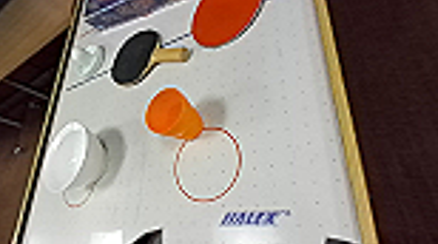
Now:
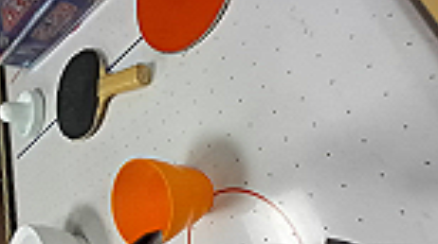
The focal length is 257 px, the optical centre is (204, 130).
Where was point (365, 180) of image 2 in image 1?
[279, 130]
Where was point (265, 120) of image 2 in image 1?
[244, 94]
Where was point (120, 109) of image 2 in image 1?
[162, 72]
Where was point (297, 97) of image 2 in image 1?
[263, 86]
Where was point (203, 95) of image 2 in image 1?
[216, 74]
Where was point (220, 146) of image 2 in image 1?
[215, 104]
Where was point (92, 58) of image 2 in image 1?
[152, 36]
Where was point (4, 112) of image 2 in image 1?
[75, 52]
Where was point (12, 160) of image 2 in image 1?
[62, 90]
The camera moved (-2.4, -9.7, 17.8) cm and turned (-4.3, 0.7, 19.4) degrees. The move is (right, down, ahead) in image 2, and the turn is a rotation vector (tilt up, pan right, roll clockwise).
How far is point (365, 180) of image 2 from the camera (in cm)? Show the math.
Match in image 1: (279, 130)
Lens distortion: small
With the camera's turn undone = (279, 130) rotated by (4.3, -0.7, -19.4) degrees = (269, 87)
Shift in x = 269 - 365 = -96 px
Pixels from centre = 269 - 204 = 65 px
Depth = (focal length · move right - pixels from centre · move ahead) / shift = (257 · (-2.4) - 65 · 17.8) / (-96) = (-616.8 - 1157) / (-96) = -1773.8 / (-96) = 18.5 cm
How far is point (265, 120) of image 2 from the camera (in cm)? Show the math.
Match in image 1: (244, 94)
Lens distortion: small
With the camera's turn undone = (244, 94) rotated by (4.3, -0.7, -19.4) degrees = (224, 64)
Shift in y = 64 - 120 = -56 px
Pixels from centre = 64 - 130 = -66 px
Depth = (focal length · move down - pixels from centre · move ahead) / shift = (257 · (-9.7) - (-66) · 17.8) / (-56) = (-2492.9 - (-1174.8)) / (-56) = -1318.1 / (-56) = 23.5 cm
